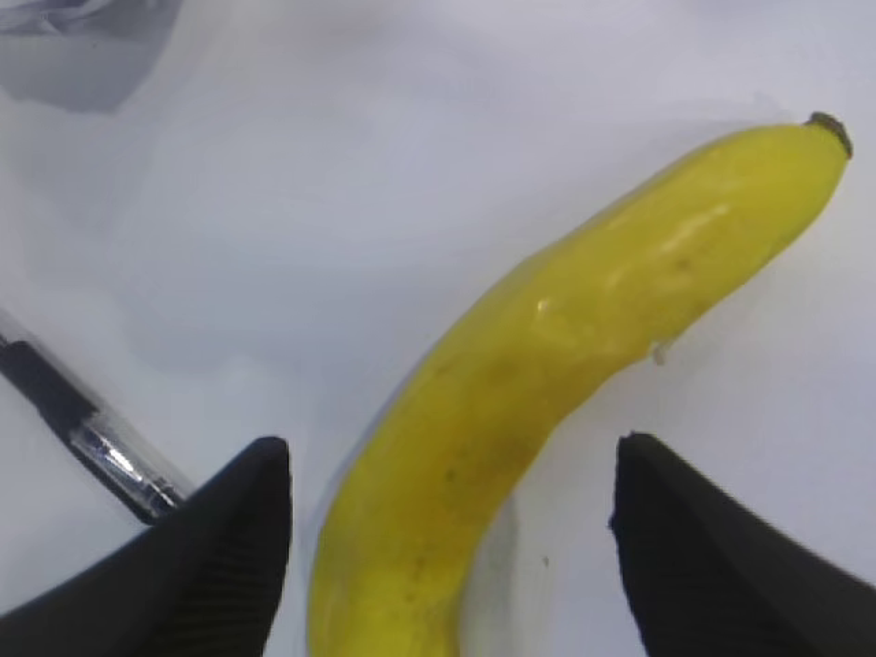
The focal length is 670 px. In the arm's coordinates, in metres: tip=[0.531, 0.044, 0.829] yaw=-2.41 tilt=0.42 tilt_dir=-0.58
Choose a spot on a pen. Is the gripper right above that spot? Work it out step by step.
Pen: pixel (134, 472)
Going straight down, the gripper lands at: (462, 460)
Error right in the image ≈ -0.089 m
Error up in the image ≈ -0.010 m
Image right, in the arm's axes = (cos(yaw), sin(yaw)) = (cos(-2.41), sin(-2.41)) = (-0.744, -0.668)
Image up, in the arm's axes = (-sin(yaw), cos(yaw)) = (0.668, -0.744)
Move = error right * image right + error up * image up = -0.089 * (-0.744, -0.668) + (-0.010) * (0.668, -0.744) = (0.060, 0.067) m
New position = tip + move = (0.531, 0.044) + (0.060, 0.067) = (0.591, 0.111) m
Length of the move = sqrt(0.060^2 + 0.067^2) = 0.090 m
Lined up (within 0.02 m)? 0.090 >= 0.02, so no
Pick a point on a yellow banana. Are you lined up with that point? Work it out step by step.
Yellow banana: pixel (582, 308)
Going straight down, the gripper lands at: (462, 460)
Error right in the image ≈ 0.026 m
Error up in the image ≈ 0.032 m
Image right, in the arm's axes = (cos(yaw), sin(yaw)) = (cos(-2.41), sin(-2.41)) = (-0.744, -0.668)
Image up, in the arm's axes = (-sin(yaw), cos(yaw)) = (0.668, -0.744)
Move = error right * image right + error up * image up = 0.026 * (-0.744, -0.668) + 0.032 * (0.668, -0.744) = (0.002, -0.041) m
New position = tip + move = (0.531, 0.044) + (0.002, -0.041) = (0.533, 0.003) m
Length of the move = sqrt(0.002^2 + (-0.041)^2) = 0.041 m
Lined up (within 0.02 m)? 0.041 >= 0.02, so no
